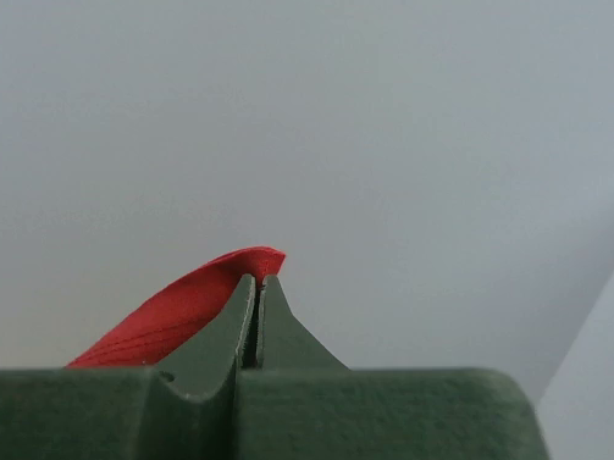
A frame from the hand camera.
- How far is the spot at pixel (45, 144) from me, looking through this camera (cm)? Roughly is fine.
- 65 cm
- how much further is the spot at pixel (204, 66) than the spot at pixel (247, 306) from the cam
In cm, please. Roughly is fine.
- 48 cm
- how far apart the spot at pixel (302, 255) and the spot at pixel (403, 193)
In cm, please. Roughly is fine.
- 16 cm
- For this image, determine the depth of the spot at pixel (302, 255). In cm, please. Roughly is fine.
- 66 cm
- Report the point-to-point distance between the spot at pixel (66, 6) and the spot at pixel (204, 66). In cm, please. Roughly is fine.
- 20 cm
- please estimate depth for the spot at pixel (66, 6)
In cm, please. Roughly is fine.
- 59 cm
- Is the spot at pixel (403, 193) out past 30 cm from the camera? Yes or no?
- Yes
